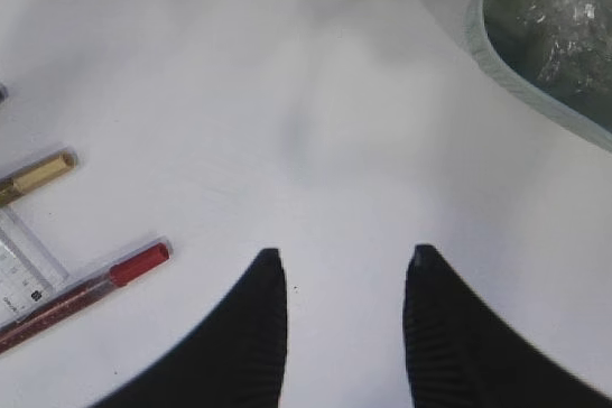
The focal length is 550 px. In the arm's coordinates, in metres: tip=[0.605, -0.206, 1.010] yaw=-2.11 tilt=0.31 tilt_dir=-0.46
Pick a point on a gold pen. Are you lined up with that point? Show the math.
Gold pen: at (37, 174)
Spot straight below the gripper: (343, 147)
Error right in the picture ~ -0.181 m
Error up in the picture ~ -0.015 m
Picture right, in the arm's axes = (cos(yaw), sin(yaw)) = (cos(-2.11), sin(-2.11)) = (-0.513, -0.858)
Picture up, in the arm's axes = (-sin(yaw), cos(yaw)) = (0.858, -0.513)
Move = error right * picture right + error up * picture up = -0.181 * (-0.513, -0.858) + (-0.015) * (0.858, -0.513) = (0.080, 0.163) m
Target = tip + move = (0.605, -0.206) + (0.080, 0.163) = (0.685, -0.043) m
Distance to move = sqrt(0.080**2 + 0.163**2) = 0.182 m
Lined up (within 0.02 m)? 0.182 >= 0.02, so no
